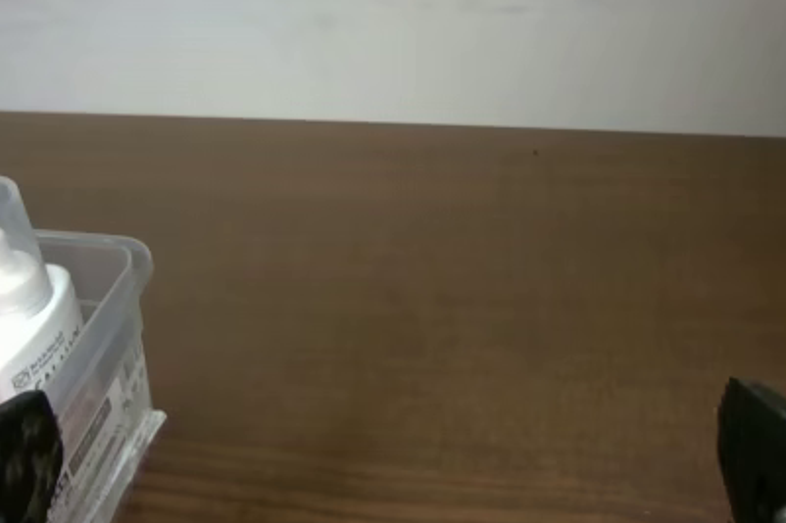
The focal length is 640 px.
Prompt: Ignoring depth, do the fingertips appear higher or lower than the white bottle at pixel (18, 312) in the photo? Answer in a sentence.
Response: The fingertips are lower in the photo.

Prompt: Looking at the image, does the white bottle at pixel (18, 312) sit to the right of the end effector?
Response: nope

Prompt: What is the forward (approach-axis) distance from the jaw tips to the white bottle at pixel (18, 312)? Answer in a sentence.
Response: Along where the gripper points, the separation between its tips and the white bottle at pixel (18, 312) is 0.108 m.

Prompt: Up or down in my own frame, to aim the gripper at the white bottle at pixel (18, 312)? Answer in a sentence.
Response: In the tool frame, pointing straight at the white bottle at pixel (18, 312) requires the gripper to move down.

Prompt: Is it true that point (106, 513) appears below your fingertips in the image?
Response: Yep.

